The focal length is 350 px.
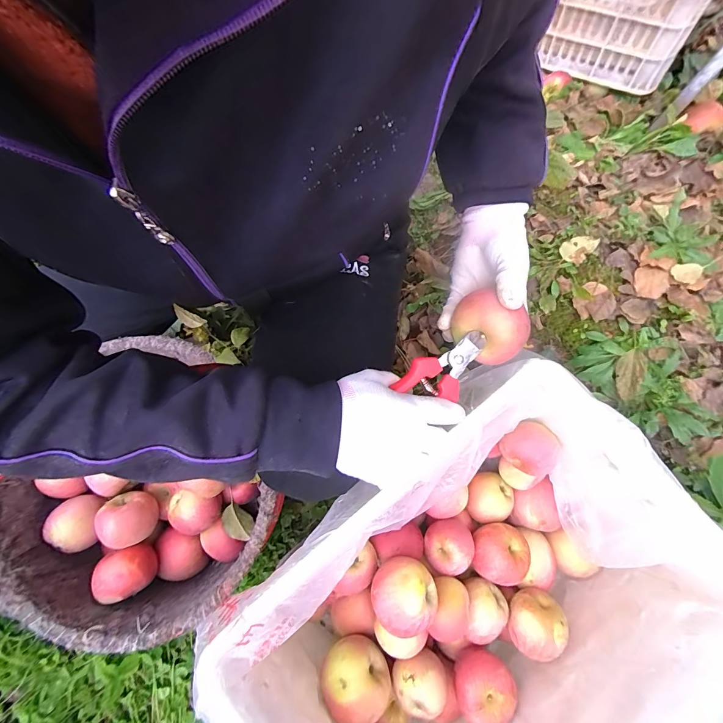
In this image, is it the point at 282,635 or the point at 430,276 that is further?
the point at 430,276

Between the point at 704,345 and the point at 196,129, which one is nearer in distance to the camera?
the point at 196,129

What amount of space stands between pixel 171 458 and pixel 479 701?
1.582 feet

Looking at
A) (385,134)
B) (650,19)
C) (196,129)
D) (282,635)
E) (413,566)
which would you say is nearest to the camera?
(196,129)

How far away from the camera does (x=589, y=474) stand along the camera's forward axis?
0.444 m

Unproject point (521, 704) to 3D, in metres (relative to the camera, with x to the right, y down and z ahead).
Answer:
(0.198, 0.425, 0.435)

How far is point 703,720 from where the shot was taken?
1.043 feet

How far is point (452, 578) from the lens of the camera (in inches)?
18.28

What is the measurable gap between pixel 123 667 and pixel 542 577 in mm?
609

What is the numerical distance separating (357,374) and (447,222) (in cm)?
45.1

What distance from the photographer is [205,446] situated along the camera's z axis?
0.232 m

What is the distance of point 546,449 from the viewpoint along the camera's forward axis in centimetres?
45.2

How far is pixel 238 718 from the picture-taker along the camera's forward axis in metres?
0.315

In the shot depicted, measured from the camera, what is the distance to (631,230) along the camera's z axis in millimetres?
580

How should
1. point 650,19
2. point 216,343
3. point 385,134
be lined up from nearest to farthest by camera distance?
point 385,134, point 216,343, point 650,19

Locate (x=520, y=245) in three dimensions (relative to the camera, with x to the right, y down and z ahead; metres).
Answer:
(0.149, -0.108, 0.328)

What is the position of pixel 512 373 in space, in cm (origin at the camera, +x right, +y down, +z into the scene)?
(17.2, 1.4, 39.9)

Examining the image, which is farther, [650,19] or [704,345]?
[650,19]

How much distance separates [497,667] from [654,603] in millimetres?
205

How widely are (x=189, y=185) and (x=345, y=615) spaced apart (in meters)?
0.572

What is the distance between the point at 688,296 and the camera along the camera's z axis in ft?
1.778

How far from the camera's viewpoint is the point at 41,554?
0.473m

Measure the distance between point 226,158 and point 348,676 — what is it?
1.812 ft
